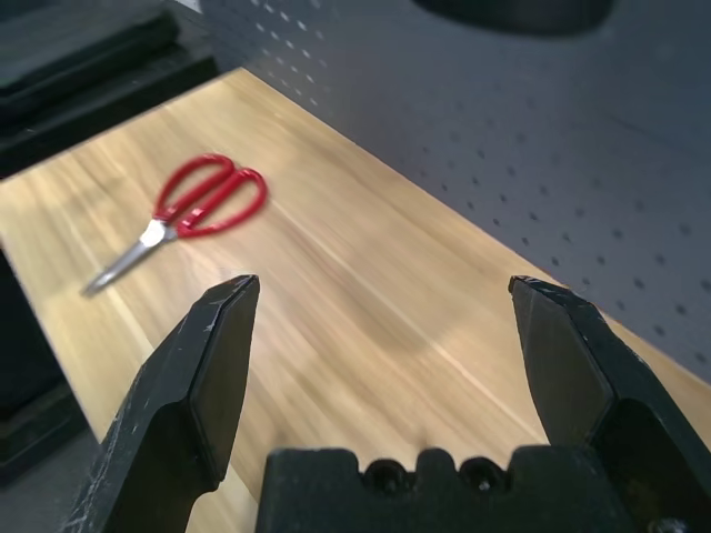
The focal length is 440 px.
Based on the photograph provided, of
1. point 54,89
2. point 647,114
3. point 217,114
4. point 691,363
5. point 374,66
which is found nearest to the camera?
point 647,114

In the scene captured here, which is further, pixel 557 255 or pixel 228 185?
pixel 228 185

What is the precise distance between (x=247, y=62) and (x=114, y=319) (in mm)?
318

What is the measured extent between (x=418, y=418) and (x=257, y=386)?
0.098 m

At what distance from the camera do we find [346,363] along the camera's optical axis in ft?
0.894

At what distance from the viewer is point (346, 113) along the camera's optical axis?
1.261 feet

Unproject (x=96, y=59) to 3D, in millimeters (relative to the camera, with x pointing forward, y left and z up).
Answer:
(678, 400, 324)

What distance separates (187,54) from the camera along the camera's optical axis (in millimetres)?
749

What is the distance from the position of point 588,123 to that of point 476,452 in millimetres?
181

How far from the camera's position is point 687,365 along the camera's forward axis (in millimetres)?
251

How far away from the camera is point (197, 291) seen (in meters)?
0.314

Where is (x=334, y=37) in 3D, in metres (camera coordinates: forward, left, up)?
(0.337, 0.013, 0.177)

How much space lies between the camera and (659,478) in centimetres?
7.0

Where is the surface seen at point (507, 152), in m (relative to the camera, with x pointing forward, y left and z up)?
(0.272, -0.097, 0.071)

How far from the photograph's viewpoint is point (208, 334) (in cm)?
9.2

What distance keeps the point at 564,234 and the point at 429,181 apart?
0.114 m

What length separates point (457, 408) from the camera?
0.251 meters

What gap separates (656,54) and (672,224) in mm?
82

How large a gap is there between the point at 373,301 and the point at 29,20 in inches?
34.31

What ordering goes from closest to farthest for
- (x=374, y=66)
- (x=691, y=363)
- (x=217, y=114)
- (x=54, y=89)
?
(x=691, y=363) < (x=374, y=66) < (x=217, y=114) < (x=54, y=89)

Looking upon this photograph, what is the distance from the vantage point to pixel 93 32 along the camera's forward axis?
27.53 inches

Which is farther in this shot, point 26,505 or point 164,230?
point 26,505

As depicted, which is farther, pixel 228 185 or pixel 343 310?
pixel 228 185
